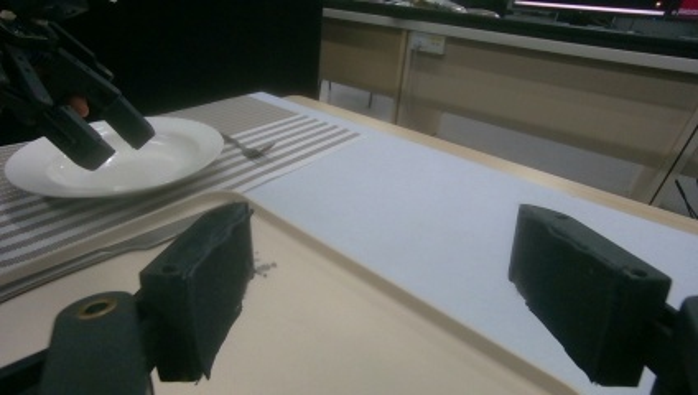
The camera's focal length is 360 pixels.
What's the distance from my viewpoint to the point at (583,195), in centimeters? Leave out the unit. 46.0
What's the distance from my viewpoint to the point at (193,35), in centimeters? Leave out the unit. 73.9
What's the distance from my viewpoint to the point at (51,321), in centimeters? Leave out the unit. 24.0
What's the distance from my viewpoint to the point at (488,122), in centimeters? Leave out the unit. 133.1
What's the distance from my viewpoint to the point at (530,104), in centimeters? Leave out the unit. 122.0
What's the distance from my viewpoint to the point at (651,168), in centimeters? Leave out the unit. 111.2
